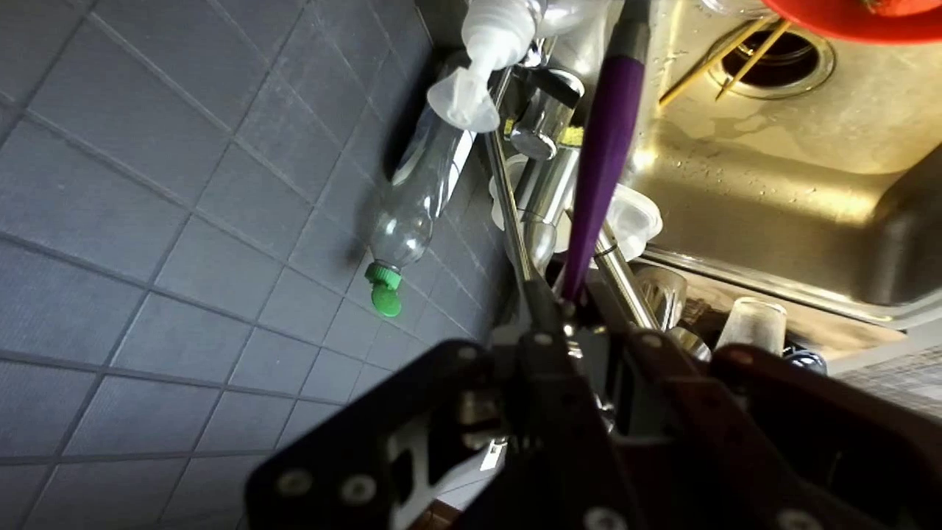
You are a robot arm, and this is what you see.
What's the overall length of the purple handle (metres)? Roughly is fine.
0.07

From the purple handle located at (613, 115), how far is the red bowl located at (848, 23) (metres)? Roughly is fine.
0.21

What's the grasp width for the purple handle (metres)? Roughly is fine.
0.01

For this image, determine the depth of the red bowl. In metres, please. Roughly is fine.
0.26

